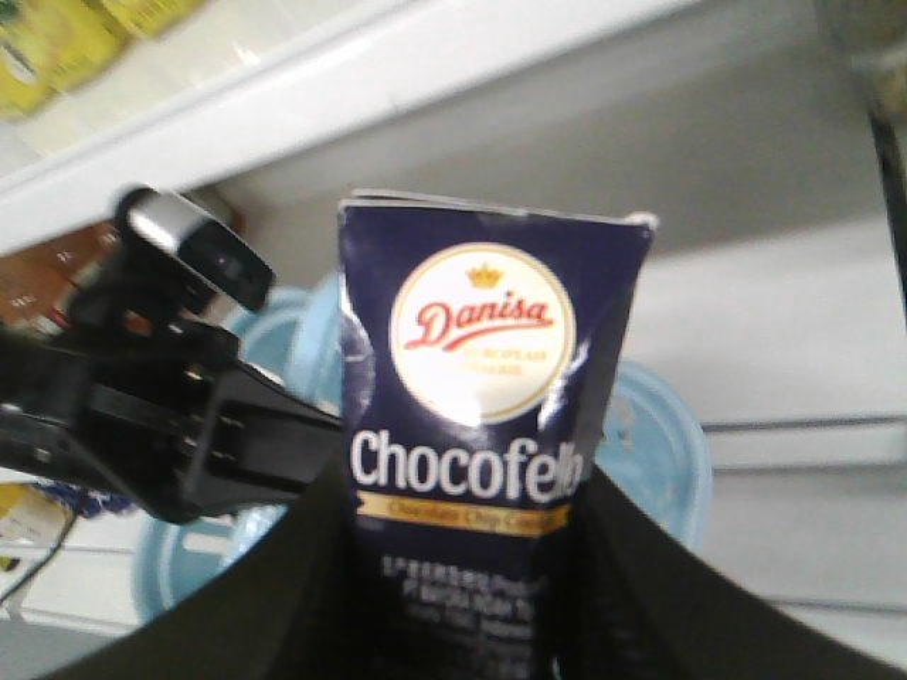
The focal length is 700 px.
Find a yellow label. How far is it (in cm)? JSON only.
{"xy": [420, 510], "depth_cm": 8.5}
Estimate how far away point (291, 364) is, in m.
0.262
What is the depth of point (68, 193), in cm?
37.5
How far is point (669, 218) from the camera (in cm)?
54.2
